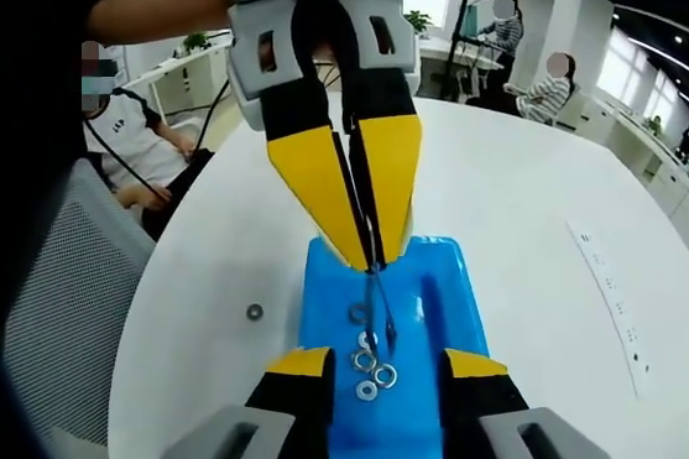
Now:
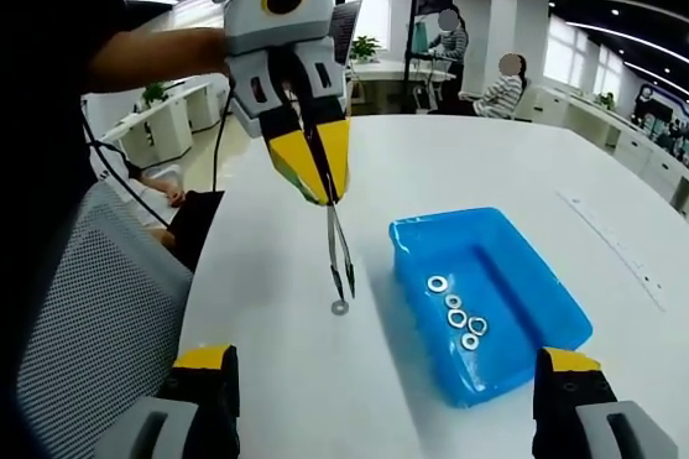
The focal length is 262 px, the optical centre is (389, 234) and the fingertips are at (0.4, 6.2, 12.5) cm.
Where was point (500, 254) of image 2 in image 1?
[447, 293]
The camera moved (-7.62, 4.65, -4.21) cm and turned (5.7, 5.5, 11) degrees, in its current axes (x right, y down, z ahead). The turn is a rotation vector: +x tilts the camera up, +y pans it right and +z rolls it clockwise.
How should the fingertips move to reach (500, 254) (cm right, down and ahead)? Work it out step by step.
In image 1: (447, 293)
Lens distortion: too large to triangulate
Depth ≈ 25.9 cm
Right of the camera ≈ 11.7 cm
Down from the camera ≈ 2.1 cm
Offset = (right, down, depth) − fingertips = (11.7, 2.1, 25.9) − (0.4, 6.2, 12.5) = (11.3, -4.1, 13.4) cm
Would the fingertips close on that exact spot? no
